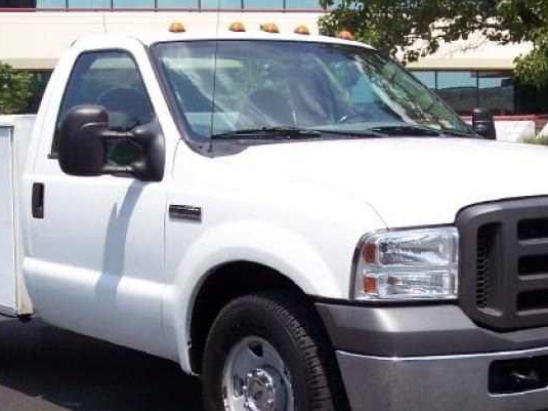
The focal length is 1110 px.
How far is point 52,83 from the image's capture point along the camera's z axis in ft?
21.6

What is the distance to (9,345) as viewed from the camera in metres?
8.63

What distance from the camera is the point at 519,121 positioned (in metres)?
37.0

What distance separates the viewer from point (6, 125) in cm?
667

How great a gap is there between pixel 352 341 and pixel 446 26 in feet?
34.0

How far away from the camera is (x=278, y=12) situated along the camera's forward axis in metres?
35.4

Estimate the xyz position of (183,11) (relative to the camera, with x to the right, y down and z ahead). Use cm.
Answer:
(-274, -589, 3426)

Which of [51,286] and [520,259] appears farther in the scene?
[51,286]

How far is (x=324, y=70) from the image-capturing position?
6179mm

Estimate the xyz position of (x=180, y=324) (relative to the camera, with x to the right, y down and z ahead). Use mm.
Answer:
(-450, 574, 5348)

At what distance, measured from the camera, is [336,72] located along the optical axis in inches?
245

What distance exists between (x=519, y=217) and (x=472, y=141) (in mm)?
1299

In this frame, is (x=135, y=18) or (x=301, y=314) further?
(x=135, y=18)

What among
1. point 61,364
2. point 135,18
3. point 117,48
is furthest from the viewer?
point 135,18

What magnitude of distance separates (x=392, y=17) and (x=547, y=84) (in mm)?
2042

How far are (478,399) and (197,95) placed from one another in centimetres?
224

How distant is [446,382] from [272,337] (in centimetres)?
82

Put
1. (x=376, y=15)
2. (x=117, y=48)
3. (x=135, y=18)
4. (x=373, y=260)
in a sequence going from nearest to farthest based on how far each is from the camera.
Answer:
(x=373, y=260) → (x=117, y=48) → (x=376, y=15) → (x=135, y=18)

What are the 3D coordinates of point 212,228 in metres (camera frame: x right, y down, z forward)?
(-0.28, 0.10, 5.13)

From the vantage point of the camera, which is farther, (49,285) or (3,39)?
(3,39)

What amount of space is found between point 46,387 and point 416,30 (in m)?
7.79

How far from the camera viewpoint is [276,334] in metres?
4.76

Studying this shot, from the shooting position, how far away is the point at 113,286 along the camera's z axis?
5780 mm
